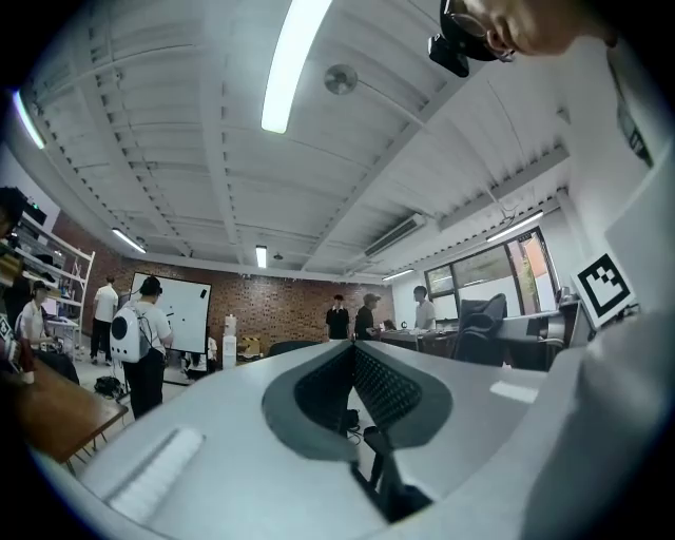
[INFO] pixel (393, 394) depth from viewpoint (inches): 2.6
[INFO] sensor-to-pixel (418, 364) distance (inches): 2.8
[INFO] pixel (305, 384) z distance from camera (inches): 2.5
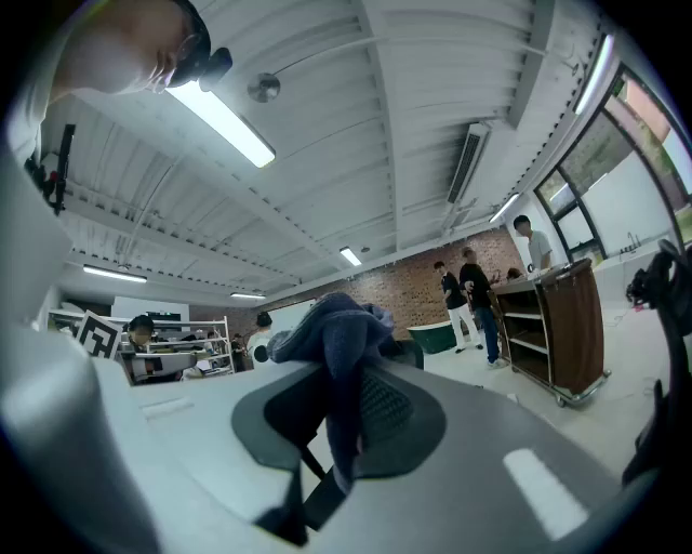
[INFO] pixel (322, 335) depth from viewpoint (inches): 3.5
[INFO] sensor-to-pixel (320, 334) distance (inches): 3.6
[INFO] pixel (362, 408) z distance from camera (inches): 3.2
